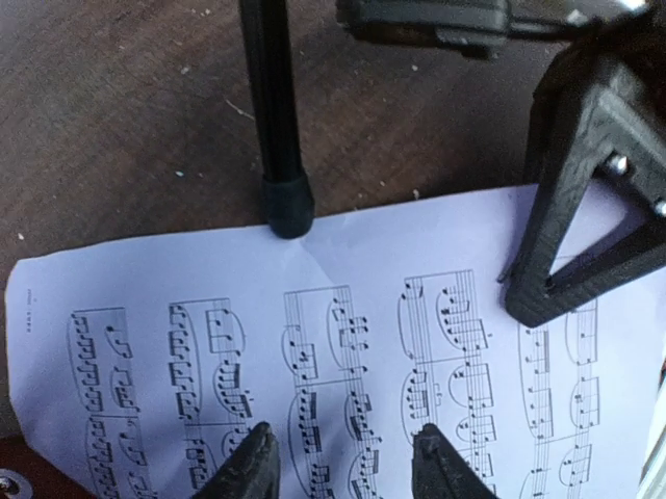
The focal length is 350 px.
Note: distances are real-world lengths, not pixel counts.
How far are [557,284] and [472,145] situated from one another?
0.078 meters

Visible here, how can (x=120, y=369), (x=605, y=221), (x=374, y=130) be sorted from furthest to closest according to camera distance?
1. (x=374, y=130)
2. (x=120, y=369)
3. (x=605, y=221)

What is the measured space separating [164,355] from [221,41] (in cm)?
15.7

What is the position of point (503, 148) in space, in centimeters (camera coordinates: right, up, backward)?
(7.8, 5.4, -15.2)

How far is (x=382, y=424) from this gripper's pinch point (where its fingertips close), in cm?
3.4

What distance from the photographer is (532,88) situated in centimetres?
16.3

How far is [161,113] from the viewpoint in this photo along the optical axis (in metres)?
0.143

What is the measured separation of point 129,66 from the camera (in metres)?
0.149

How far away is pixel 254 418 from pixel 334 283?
0.060m

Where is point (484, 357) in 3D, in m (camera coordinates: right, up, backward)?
(0.057, -0.039, -0.130)

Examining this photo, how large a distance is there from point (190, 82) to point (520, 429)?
222 millimetres

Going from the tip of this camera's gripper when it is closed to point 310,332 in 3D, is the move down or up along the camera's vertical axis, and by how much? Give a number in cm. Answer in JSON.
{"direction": "up", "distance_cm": 2.6}

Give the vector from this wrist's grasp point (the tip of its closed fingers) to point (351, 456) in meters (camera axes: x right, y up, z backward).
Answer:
(0.002, -0.022, -0.026)

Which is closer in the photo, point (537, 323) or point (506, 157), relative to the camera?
point (537, 323)

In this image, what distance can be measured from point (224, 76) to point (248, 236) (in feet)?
0.280

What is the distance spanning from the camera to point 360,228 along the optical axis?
0.137m

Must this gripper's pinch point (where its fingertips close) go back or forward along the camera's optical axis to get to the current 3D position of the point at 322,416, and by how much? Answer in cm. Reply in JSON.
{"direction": "forward", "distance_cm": 2.9}

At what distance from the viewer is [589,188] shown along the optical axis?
3.68 inches

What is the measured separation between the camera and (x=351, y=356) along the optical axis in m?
0.127

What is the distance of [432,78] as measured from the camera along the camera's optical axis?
0.157 m

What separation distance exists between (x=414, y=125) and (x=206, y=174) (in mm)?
95

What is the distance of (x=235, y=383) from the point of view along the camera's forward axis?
122 millimetres

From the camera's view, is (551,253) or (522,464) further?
(522,464)

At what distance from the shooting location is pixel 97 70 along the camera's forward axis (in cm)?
14.7

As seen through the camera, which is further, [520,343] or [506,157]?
[506,157]

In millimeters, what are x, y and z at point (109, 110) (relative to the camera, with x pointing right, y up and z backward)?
(-120, 77, -142)

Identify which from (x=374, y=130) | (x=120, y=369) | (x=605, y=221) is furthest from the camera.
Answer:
(x=374, y=130)
